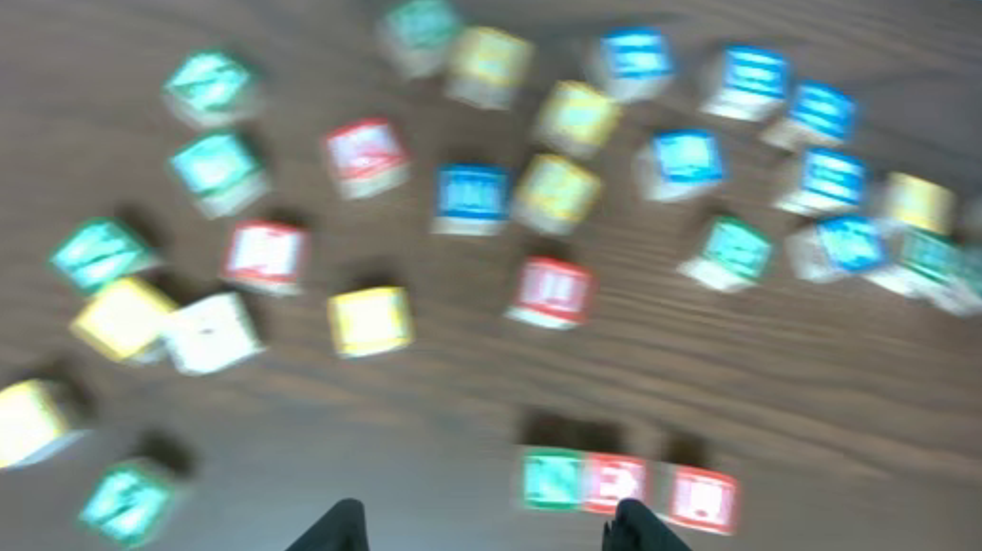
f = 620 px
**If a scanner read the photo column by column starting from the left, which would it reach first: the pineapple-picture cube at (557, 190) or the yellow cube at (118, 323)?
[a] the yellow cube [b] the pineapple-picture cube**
[a] the yellow cube

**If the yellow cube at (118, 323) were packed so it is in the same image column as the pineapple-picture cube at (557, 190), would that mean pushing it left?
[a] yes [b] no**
[b] no

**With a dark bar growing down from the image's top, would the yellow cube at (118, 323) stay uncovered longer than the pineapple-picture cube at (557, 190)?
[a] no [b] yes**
[b] yes

